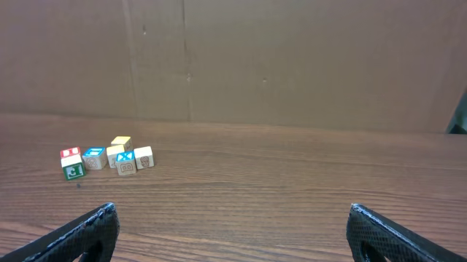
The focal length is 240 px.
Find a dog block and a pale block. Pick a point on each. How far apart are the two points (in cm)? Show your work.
Dog block: pixel (143, 152), depth ~ 44.1 cm
Pale block: pixel (95, 156), depth ~ 42.6 cm
Gap in the image plane ~ 8.2 cm
Depth gap = 44.1 - 42.6 = 1.5 cm
Straight-line distance = sqrt(gap in the image plane**2 + depth gap**2) = sqrt(8.2**2 + 1.5**2) = 8.3 cm
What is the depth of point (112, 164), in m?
0.440
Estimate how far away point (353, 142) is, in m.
0.549
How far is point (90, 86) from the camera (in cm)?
64.2
